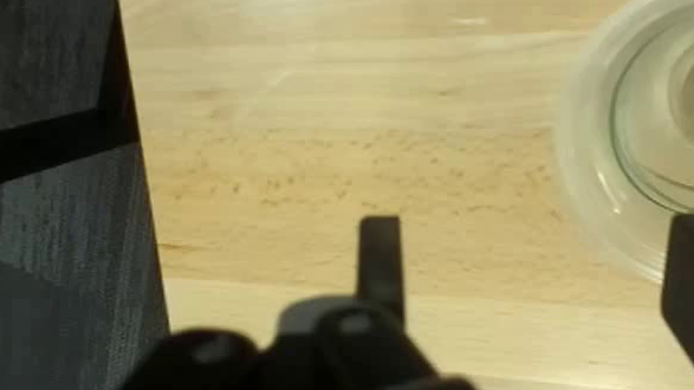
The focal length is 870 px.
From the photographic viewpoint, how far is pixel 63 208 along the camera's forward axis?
1.735 meters

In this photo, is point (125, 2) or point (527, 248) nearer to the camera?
point (527, 248)

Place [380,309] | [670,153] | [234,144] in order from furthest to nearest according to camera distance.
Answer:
[234,144], [670,153], [380,309]

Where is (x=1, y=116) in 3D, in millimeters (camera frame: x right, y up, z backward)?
(-661, 149, -1740)

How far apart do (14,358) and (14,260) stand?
229mm

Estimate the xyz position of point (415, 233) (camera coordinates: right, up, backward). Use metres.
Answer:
(0.035, -0.019, -0.434)

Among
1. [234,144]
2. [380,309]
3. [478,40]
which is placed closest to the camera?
[380,309]

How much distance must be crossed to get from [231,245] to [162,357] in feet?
1.217

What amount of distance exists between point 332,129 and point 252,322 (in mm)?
125

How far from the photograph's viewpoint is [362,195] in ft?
1.448

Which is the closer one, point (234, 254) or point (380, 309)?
point (380, 309)

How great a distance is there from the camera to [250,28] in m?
0.445

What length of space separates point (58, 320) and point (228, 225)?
1.452m

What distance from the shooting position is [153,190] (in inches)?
19.51

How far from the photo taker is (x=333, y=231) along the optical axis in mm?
454

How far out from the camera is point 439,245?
1.410ft

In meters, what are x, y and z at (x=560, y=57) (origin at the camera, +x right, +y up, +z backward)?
(0.095, 0.061, -0.383)

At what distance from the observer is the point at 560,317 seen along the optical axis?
0.412m

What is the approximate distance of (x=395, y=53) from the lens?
416 mm

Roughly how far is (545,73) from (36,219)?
1555mm

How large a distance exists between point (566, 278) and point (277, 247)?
6.15 inches

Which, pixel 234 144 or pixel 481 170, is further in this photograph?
pixel 234 144

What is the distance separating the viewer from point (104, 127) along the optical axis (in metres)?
1.065
